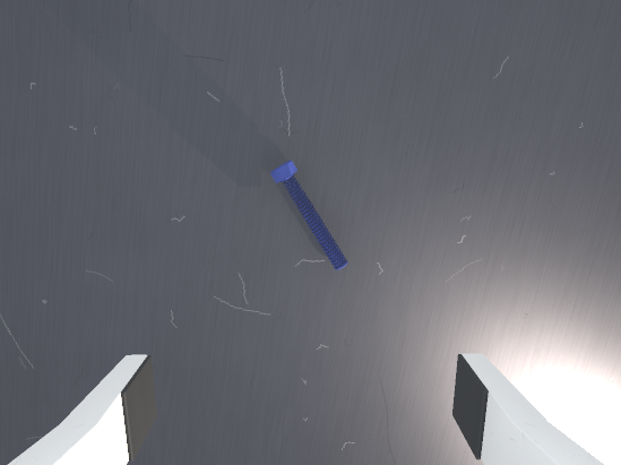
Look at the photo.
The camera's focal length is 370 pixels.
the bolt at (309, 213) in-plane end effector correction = right 0.1 inches / up 1.6 inches
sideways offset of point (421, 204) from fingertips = right 1.8 inches
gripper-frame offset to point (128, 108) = left 2.5 inches / up 3.1 inches / forward 1.9 inches
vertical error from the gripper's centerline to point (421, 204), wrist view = up 1.7 inches
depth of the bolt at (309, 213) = 5.4 inches
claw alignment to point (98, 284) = left 3.2 inches / up 0.5 inches
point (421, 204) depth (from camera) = 5.7 inches
